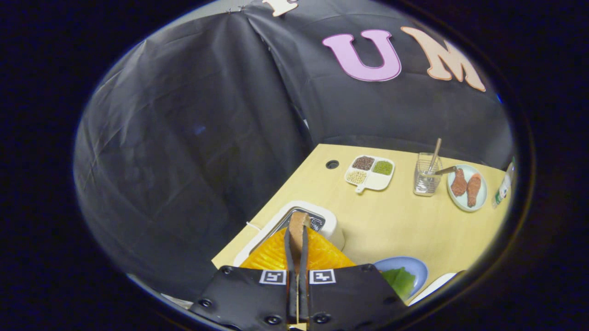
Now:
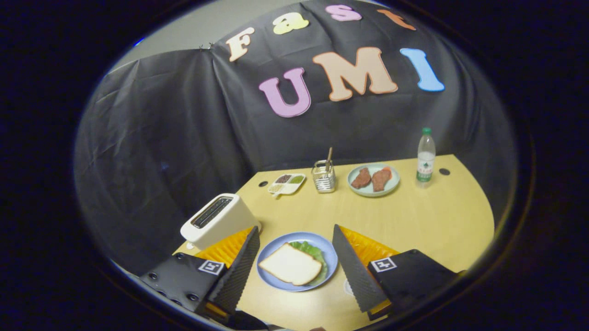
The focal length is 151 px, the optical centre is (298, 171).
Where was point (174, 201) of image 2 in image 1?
[210, 186]
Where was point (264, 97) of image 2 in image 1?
[331, 53]
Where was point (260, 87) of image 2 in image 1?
[325, 42]
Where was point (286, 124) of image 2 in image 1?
[363, 89]
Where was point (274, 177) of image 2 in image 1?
[348, 157]
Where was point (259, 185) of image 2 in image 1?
[327, 165]
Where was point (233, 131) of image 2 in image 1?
[287, 93]
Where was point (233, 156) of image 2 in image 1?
[286, 123]
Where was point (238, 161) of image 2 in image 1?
[293, 130]
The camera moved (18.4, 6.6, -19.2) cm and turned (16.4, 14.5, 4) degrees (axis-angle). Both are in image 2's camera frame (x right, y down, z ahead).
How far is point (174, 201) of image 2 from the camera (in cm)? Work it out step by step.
Match in image 1: (210, 186)
Lens distortion: too large to triangulate
Depth by eye ≈ 63.3 cm
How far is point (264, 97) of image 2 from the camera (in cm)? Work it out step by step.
Match in image 1: (331, 53)
Lens distortion: too large to triangulate
Depth by eye ≈ 80.0 cm
